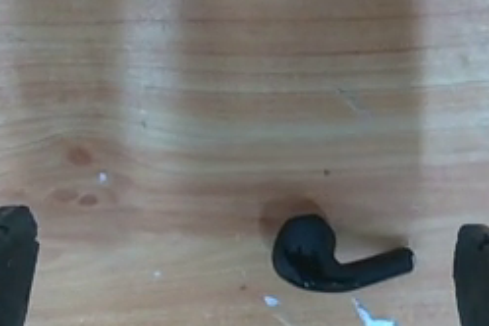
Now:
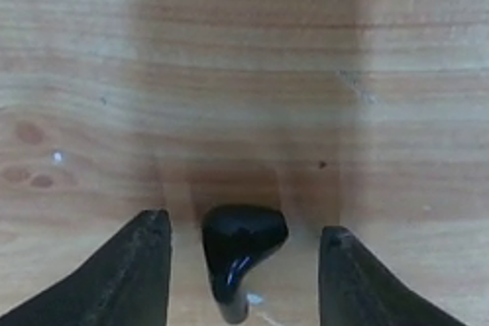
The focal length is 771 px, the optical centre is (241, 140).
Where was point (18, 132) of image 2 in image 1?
[70, 156]
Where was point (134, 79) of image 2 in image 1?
[170, 105]
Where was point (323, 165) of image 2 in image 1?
[327, 173]
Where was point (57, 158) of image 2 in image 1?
[103, 178]
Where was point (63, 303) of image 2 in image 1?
on the gripper
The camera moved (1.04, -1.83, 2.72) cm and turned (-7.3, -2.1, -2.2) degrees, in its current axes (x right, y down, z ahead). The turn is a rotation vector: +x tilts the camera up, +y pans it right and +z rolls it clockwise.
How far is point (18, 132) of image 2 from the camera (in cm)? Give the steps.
Match in image 1: (70, 156)
Lens distortion: small
With the camera's turn undone = (70, 156) rotated by (7.3, 2.1, 2.2) degrees = (100, 52)
Disparity in x = 100 - 18 = 82 px
Pixels from centre = 100 - 241 = -141 px
Depth = (focal length * move right - pixels from centre * move ahead) / disparity = (771 * 1.04 - (-141) * 2.72) / 82 = (801.84 - (-383.52)) / 82 = 1185.36 / 82 = 14.5 cm
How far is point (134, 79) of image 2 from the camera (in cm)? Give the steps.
Match in image 1: (170, 105)
Lens distortion: small
With the camera's turn undone = (170, 105) rotated by (7.3, 2.1, 2.2) degrees = (201, 3)
Disparity in y = 3 - 79 = -76 px
Pixels from centre = 3 - 140 = -137 px
Depth = (focal length * move down - pixels from centre * move ahead) / disparity = (771 * (-1.83) - (-137) * 2.72) / (-76) = (-1410.93 - (-372.64)) / (-76) = -1038.29 / (-76) = 13.7 cm
